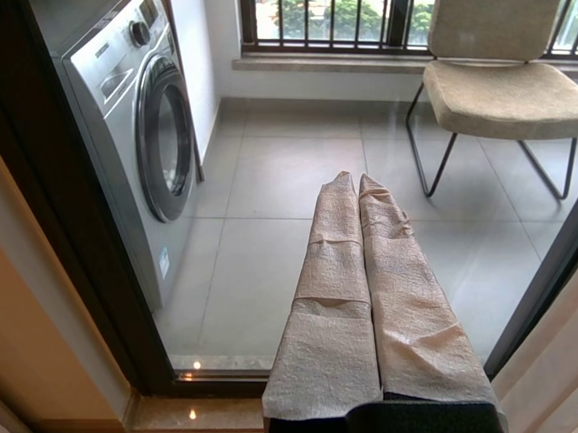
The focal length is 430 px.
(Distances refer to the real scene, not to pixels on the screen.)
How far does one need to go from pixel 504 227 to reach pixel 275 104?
1.18 metres

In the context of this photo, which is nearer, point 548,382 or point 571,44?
point 548,382

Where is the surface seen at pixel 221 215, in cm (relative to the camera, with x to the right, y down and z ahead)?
(-24.8, 0.1, 163.7)

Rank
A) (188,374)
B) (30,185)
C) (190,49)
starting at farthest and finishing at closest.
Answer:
1. (190,49)
2. (188,374)
3. (30,185)

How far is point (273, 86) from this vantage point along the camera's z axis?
2.07 meters

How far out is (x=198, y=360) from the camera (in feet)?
4.02

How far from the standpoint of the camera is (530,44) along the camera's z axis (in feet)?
5.39

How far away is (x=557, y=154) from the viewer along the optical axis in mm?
1783

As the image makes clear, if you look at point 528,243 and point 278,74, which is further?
point 278,74

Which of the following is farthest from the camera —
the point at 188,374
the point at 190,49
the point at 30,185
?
the point at 190,49

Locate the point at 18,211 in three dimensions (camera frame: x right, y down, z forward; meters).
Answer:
(-0.414, -0.007, 0.692)

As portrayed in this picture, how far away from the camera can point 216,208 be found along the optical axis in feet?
5.46

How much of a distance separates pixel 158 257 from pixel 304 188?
0.70 metres

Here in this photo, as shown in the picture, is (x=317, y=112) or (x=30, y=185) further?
(x=317, y=112)

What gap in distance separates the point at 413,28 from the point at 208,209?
4.085 ft

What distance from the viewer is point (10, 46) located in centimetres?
53.8

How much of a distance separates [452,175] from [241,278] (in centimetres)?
96.2

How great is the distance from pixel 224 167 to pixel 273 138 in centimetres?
27.5

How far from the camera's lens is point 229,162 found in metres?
1.85

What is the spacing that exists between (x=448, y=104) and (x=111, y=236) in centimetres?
119.2

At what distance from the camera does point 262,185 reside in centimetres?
174.3

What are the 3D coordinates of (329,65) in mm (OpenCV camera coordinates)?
(188, -685, 1973)

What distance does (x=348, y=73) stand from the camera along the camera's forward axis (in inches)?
79.13
